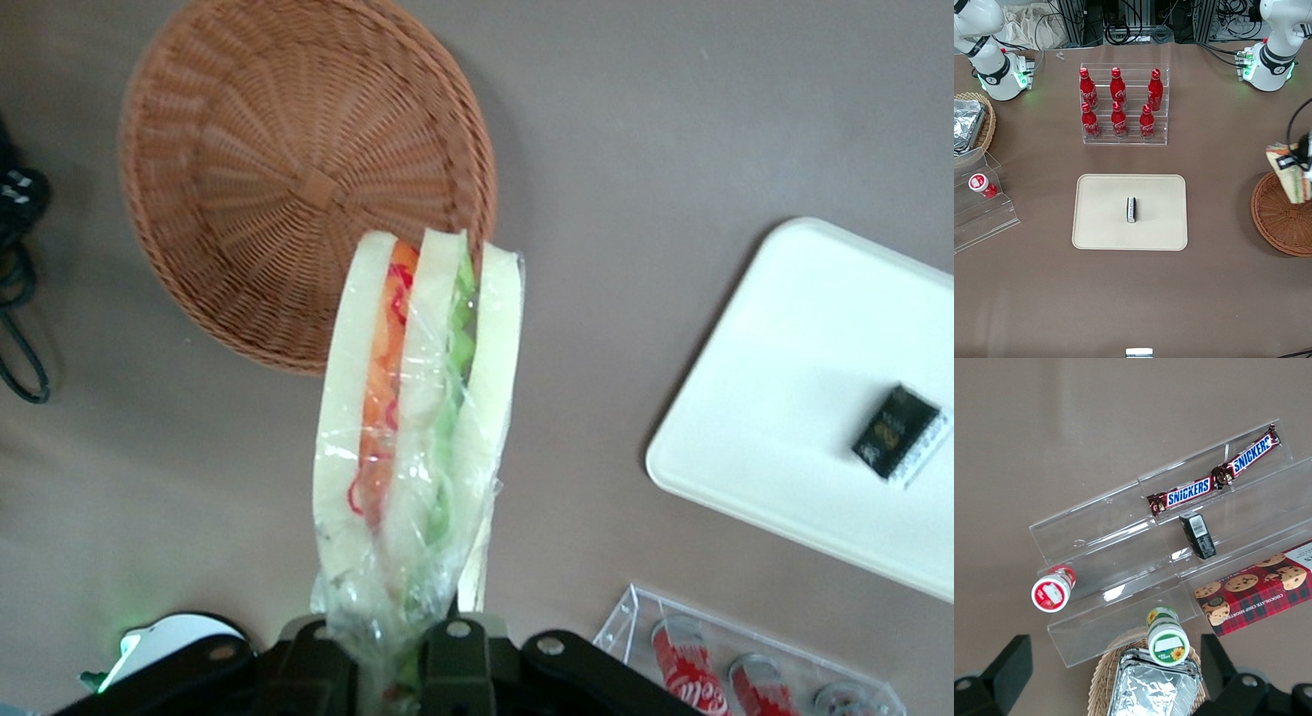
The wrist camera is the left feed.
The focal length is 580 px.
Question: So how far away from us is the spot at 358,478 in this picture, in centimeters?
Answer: The z-distance from the camera to the spot at 358,478 is 13.4 centimeters.

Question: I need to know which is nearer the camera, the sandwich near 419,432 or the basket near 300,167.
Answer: Looking at the sandwich near 419,432 and the basket near 300,167, what sits nearer the lens is the sandwich.

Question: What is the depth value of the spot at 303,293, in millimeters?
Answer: Looking through the camera, the spot at 303,293 is about 509 millimeters away.

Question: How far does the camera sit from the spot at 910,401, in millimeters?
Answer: From the lens, the spot at 910,401 is about 479 millimeters away.

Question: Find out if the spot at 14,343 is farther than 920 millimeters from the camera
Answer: No.

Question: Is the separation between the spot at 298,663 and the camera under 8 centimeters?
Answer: No.

